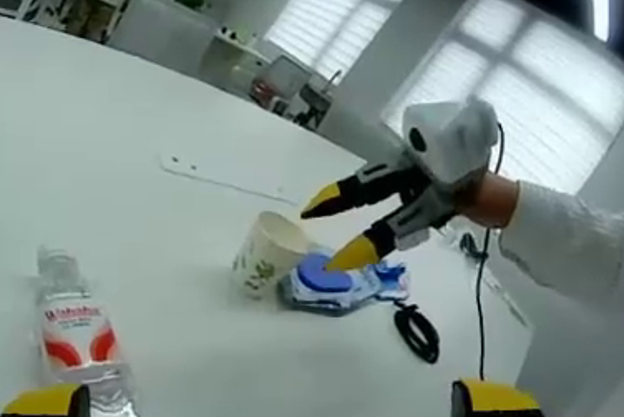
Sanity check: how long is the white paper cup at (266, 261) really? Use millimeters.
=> About 92 mm.
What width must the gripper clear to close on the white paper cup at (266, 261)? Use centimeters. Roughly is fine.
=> Close to 5 cm.
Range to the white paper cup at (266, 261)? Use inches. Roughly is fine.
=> Its depth is about 14 in.
